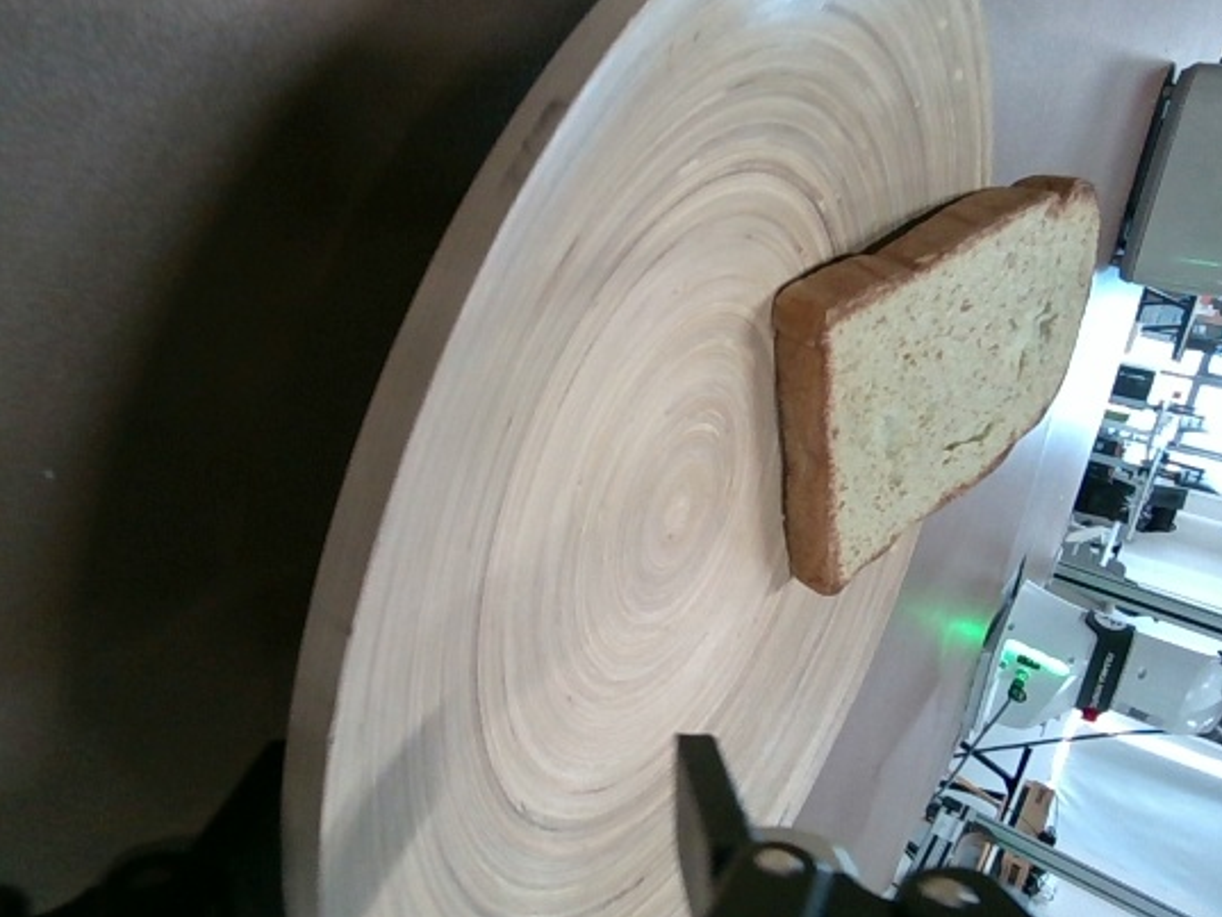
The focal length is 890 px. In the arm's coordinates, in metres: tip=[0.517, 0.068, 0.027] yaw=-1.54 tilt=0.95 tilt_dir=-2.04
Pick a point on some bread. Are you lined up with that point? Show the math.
Bread: pixel (925, 347)
Where the gripper would land if it went straight down: (451, 746)
Gap right in the picture ≈ 0.189 m
Gap up in the picture ≈ 0.027 m
Picture right, in the arm's axes = (cos(yaw), sin(yaw)) = (cos(-1.54), sin(-1.54)) = (0.031, -1.000)
Picture up, in the arm's axes = (-sin(yaw), cos(yaw)) = (1.000, 0.031)
Move = gap right · picture right + gap up · picture up = 0.189 · (0.031, -1.000) + 0.027 · (1.000, 0.031) = (0.033, -0.188) m
Goal = tip + move = (0.517, 0.068) + (0.033, -0.188) = (0.550, -0.120) m
Distance to move = √(0.033² + (-0.188)²) = 0.191 m
Lined up (within 0.02 m)? 0.191 ≥ 0.02, so no
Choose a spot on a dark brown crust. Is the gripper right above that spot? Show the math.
Dark brown crust: pixel (829, 294)
Where the gripper would land if it went straight down: (451, 746)
Gap right in the picture ≈ 0.154 m
Gap up in the picture ≈ 0.050 m
Picture right, in the arm's axes = (cos(yaw), sin(yaw)) = (cos(-1.54), sin(-1.54)) = (0.031, -1.000)
Picture up, in the arm's axes = (-sin(yaw), cos(yaw)) = (1.000, 0.031)
Move = gap right · picture right + gap up · picture up = 0.154 · (0.031, -1.000) + 0.050 · (1.000, 0.031) = (0.055, -0.152) m
Goal = tip + move = (0.517, 0.068) + (0.055, -0.152) = (0.572, -0.084) m
Distance to move = √(0.055² + (-0.152)²) = 0.162 m
Lined up (within 0.02 m)? 0.162 ≥ 0.02, so no
